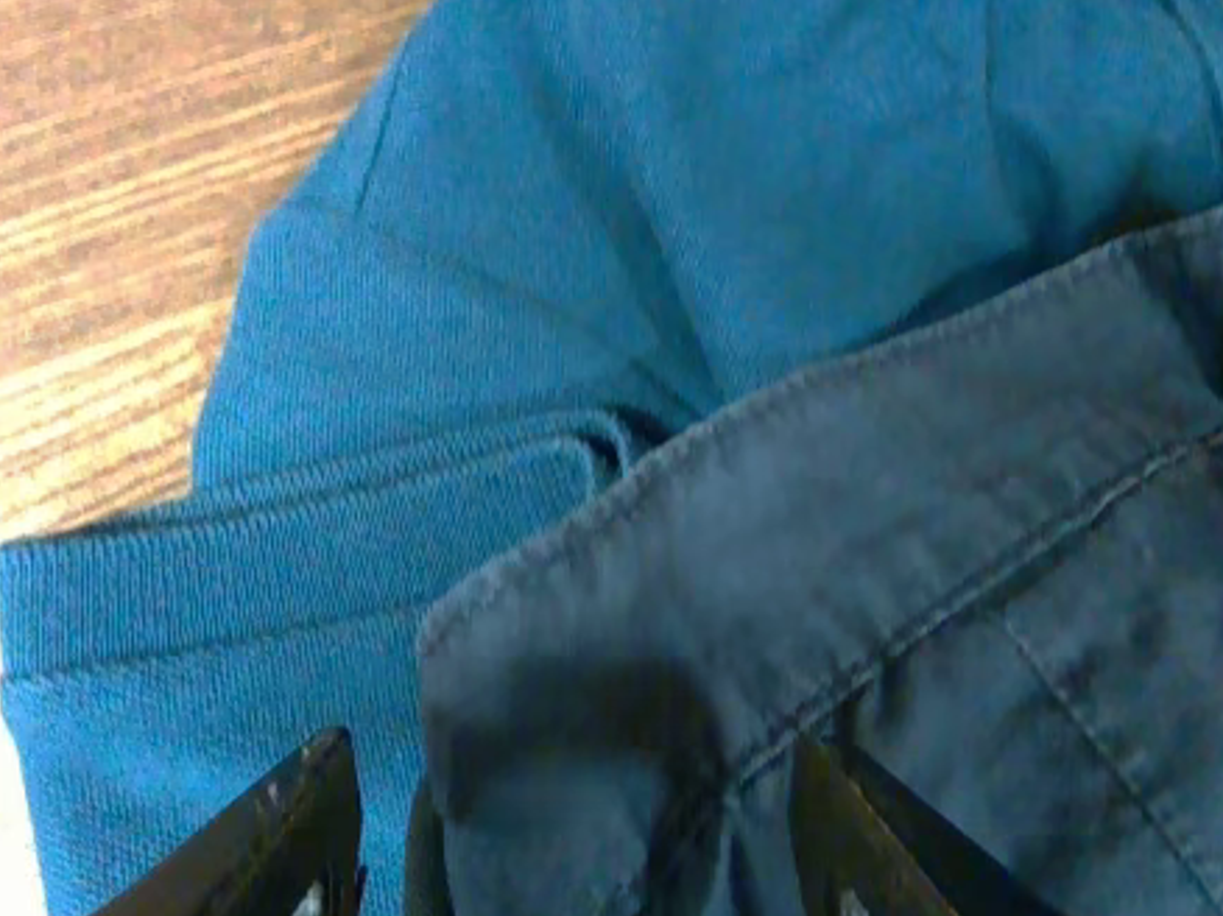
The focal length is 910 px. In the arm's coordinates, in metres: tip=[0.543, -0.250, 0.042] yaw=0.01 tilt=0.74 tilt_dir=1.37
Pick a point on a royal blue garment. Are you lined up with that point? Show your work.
Royal blue garment: at (702, 160)
Spot straight below the gripper: (574, 766)
Error right in the picture ~ 0.022 m
Error up in the picture ~ 0.092 m
Picture right, in the arm's axes = (cos(yaw), sin(yaw)) = (cos(0.01), sin(0.01)) = (1.000, 0.010)
Picture up, in the arm's axes = (-sin(yaw), cos(yaw)) = (-0.010, 1.000)
Move = error right * picture right + error up * picture up = 0.022 * (1.000, 0.010) + 0.092 * (-0.010, 1.000) = (0.021, 0.092) m
New position = tip + move = (0.543, -0.250) + (0.021, 0.092) = (0.564, -0.158) m
Length of the move = sqrt(0.021**2 + 0.092**2) = 0.094 m
Lined up (within 0.02 m)? 0.094 >= 0.02, so no
